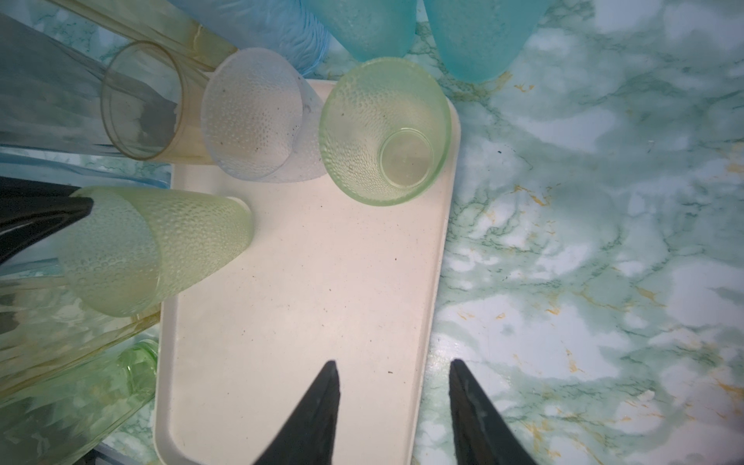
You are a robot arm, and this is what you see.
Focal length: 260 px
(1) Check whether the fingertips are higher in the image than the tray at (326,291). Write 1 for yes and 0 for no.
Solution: 0.
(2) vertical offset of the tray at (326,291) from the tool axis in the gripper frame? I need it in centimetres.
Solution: The gripper's vertical error to the tray at (326,291), expressed in its own frame, is 7.0 centimetres down.
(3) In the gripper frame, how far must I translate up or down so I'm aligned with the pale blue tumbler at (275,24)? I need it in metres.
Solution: The TCP, moving up or down in gripper coordinates to center on the pale blue tumbler at (275,24), needs to go 0.121 metres up.
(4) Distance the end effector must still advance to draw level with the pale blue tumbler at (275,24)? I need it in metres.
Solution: About 0.151 metres.
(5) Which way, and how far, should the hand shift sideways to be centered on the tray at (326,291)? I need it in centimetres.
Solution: 5.7 centimetres to the left to line up with the tray at (326,291).
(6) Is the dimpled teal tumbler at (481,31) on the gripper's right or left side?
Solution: Right, judging by the image.
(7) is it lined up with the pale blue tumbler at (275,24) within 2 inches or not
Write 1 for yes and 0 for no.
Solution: 0
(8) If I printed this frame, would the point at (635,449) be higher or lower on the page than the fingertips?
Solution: The point at (635,449) is lower in the frame.
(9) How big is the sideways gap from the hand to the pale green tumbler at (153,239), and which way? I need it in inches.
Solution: Roughly 5.7 inches to the left.
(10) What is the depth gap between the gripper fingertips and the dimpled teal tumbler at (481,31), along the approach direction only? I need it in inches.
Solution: 4.0 inches along the approach axis.
